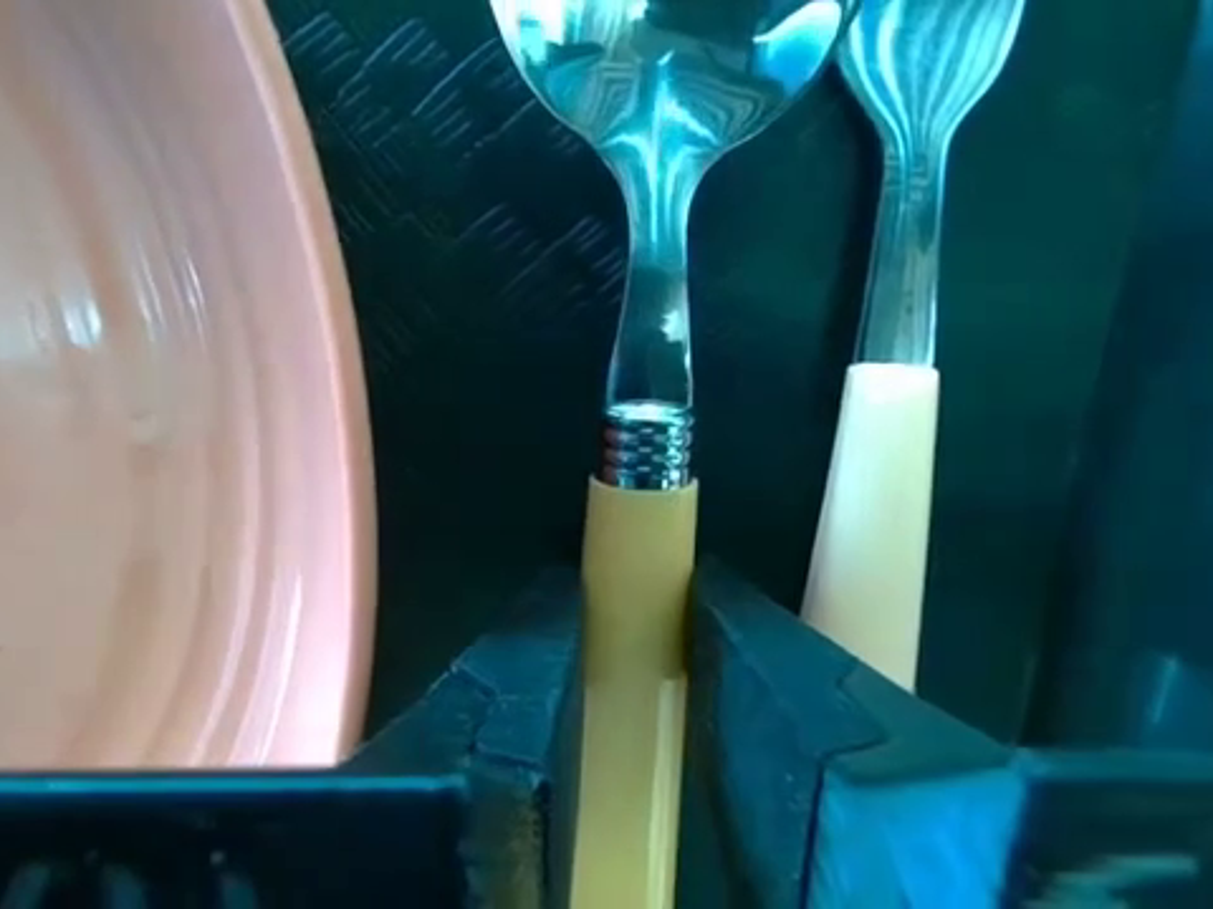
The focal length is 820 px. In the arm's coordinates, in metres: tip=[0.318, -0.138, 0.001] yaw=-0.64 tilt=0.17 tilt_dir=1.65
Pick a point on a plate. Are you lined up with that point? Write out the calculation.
Plate: pixel (54, 455)
Spot straight below the gripper: (635, 596)
Offset right in the picture ≈ -0.079 m
Offset up in the picture ≈ 0.017 m
Picture right, in the arm's axes = (cos(yaw), sin(yaw)) = (cos(-0.64), sin(-0.64)) = (0.802, -0.597)
Picture up, in the arm's axes = (-sin(yaw), cos(yaw)) = (0.597, 0.802)
Move = offset right × picture right + offset up × picture up = -0.079 × (0.802, -0.597) + 0.017 × (0.597, 0.802) = (-0.053, 0.061) m
Goal = tip + move = (0.318, -0.138) + (-0.053, 0.061) = (0.265, -0.077) m
Distance to move = √((-0.053)² + 0.061²) = 0.081 m
Lined up (within 0.02 m)? 0.081 ≥ 0.02, so no
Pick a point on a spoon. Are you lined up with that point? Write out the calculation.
Spoon: pixel (668, 74)
Spot straight below the gripper: (635, 596)
Offset right in the picture ≈ 0.002 m
Offset up in the picture ≈ 0.064 m
Picture right, in the arm's axes = (cos(yaw), sin(yaw)) = (cos(-0.64), sin(-0.64)) = (0.802, -0.597)
Picture up, in the arm's axes = (-sin(yaw), cos(yaw)) = (0.597, 0.802)
Move = offset right × picture right + offset up × picture up = 0.002 × (0.802, -0.597) + 0.064 × (0.597, 0.802) = (0.040, 0.050) m
Goal = tip + move = (0.318, -0.138) + (0.040, 0.050) = (0.358, -0.088) m
Distance to move = √(0.040² + 0.050²) = 0.064 m
Lined up (within 0.02 m)? 0.064 ≥ 0.02, so no
